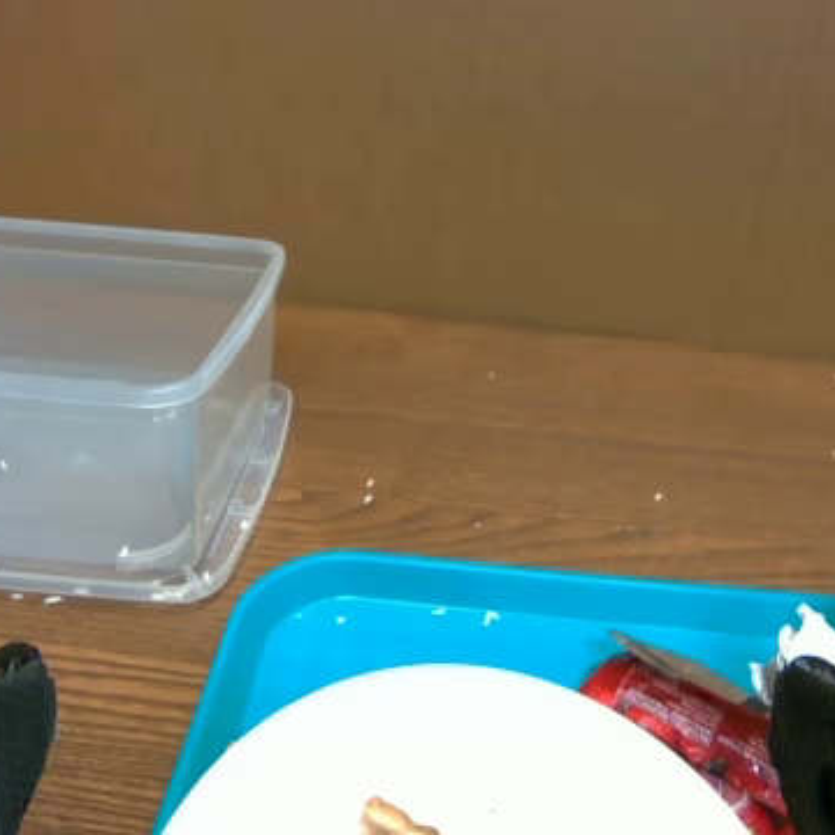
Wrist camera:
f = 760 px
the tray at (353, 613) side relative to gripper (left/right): Left
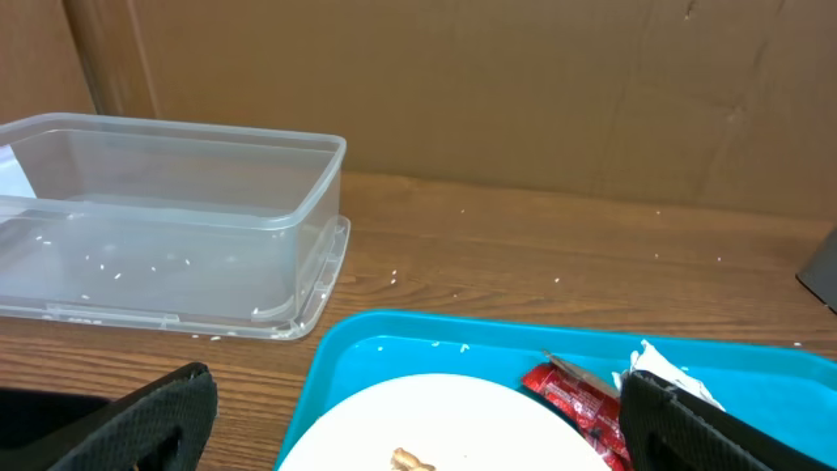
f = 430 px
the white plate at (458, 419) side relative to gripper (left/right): Right
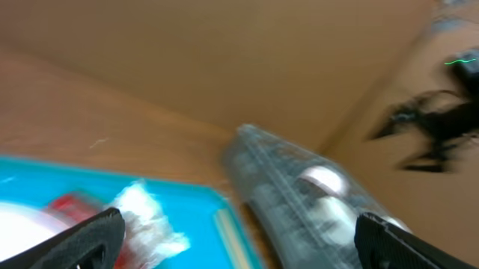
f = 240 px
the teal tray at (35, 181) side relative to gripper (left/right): Left
